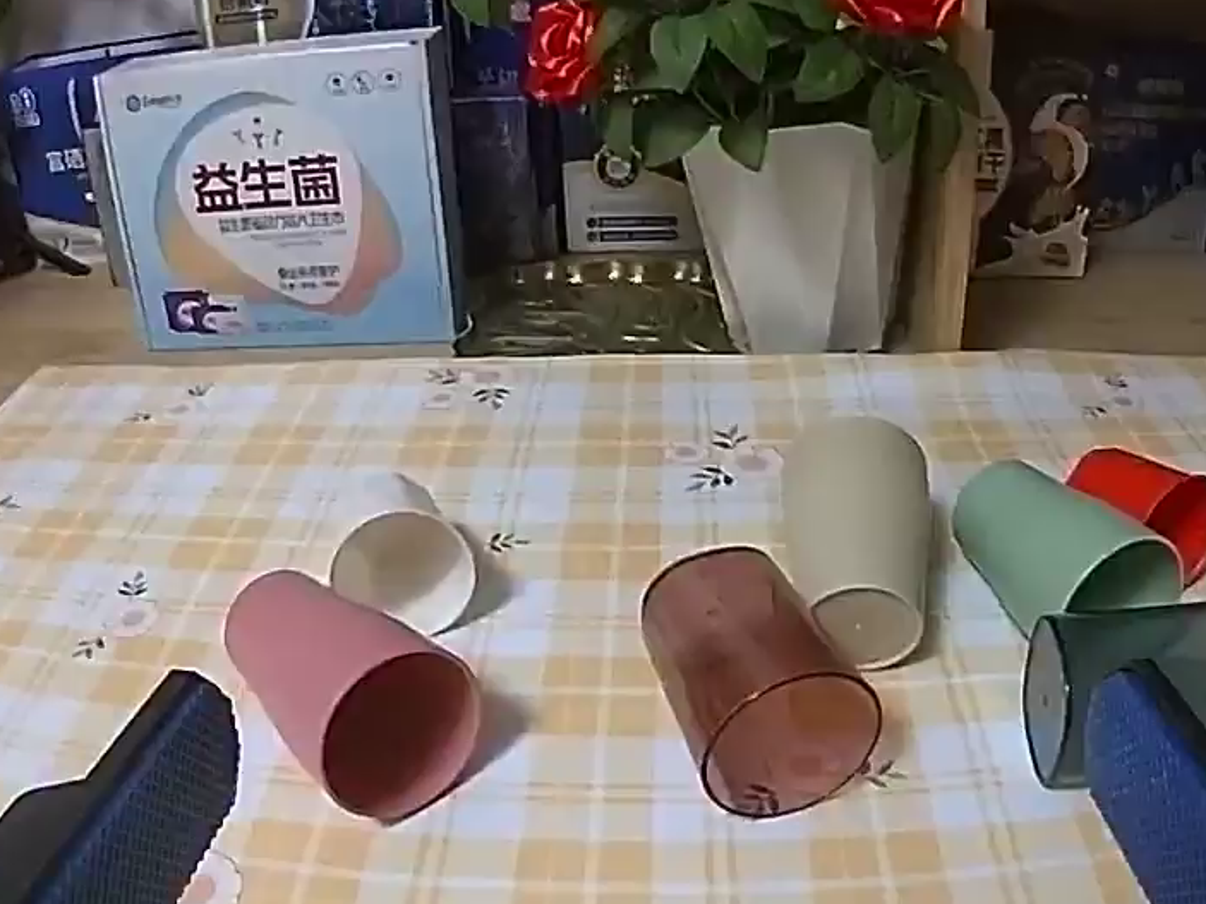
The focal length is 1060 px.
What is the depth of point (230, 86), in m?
0.725
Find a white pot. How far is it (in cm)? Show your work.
Pixel: (800, 241)
Endpoints: (703, 242), (902, 235)
Size in pixels = sqrt((902 - 703)^2 + (242 - 235)^2) = 199 px
Real size ≈ 13.8 cm
Distance = focal length * real size / size in pixels = 1060 * 13.8 / 199 = 73.5 cm
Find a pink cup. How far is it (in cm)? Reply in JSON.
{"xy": [323, 704], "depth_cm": 33.8}
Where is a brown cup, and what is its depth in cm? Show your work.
Pixel: (781, 719)
Endpoints: (675, 712), (832, 647)
Size in pixels = sqrt((832 - 675)^2 + (712 - 647)^2) = 170 px
Real size ≈ 6.1 cm
Distance = focal length * real size / size in pixels = 1060 * 6.1 / 170 = 38.0 cm
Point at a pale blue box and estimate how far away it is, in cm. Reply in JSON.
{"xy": [285, 177], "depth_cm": 75.5}
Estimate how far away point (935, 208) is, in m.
0.684
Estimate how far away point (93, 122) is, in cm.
92.2
